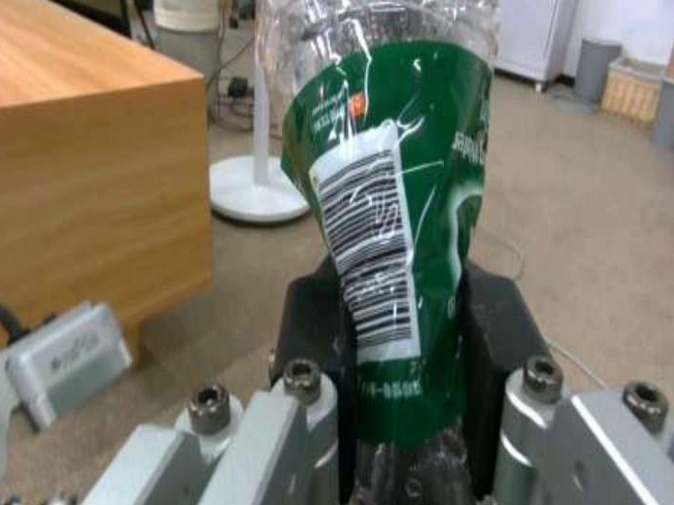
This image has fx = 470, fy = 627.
Input: does the surface at <253, 236> sit closer to the lens than the surface at <635, 206> does
Output: Yes
Input: Give me the range from the camera to the surface at <657, 151>. Give it in feet.
Output: Roughly 6.9ft from the viewpoint.
Input: depth of the surface at <93, 156>
Give it in feet.
Output: Estimated at 1.8ft.
Input: Give me the range from the camera to the surface at <246, 175>. Give it in feet.
Output: 4.4ft or so.
Input: Distance from camera: which is greater, the surface at <620, 76> or the surface at <86, 355>?
Output: That's the surface at <620, 76>.
